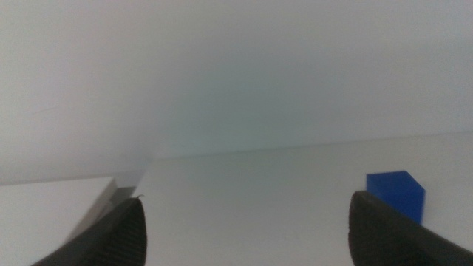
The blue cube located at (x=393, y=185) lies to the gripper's right.
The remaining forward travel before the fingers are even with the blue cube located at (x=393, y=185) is 0.243 m.
